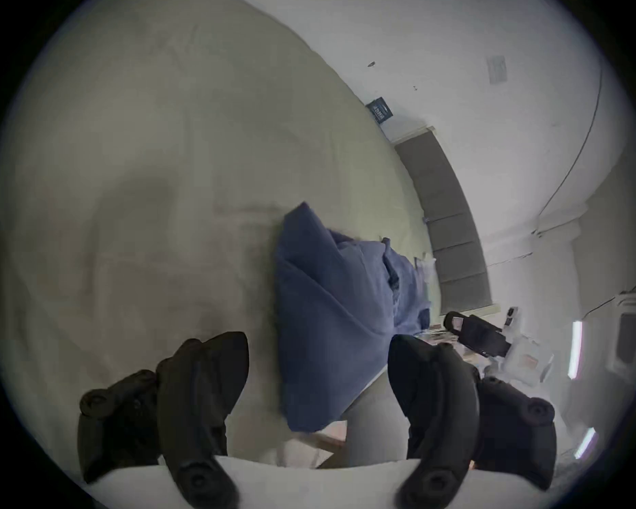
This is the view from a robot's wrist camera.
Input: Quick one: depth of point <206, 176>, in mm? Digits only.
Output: 113
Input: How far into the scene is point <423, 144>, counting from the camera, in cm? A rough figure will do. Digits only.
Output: 99
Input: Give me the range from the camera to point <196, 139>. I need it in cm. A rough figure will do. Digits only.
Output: 11
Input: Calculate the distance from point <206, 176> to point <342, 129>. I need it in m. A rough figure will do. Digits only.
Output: 0.35
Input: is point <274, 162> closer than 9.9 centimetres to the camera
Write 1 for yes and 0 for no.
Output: 0
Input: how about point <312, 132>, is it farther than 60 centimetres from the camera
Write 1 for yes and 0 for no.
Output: 0
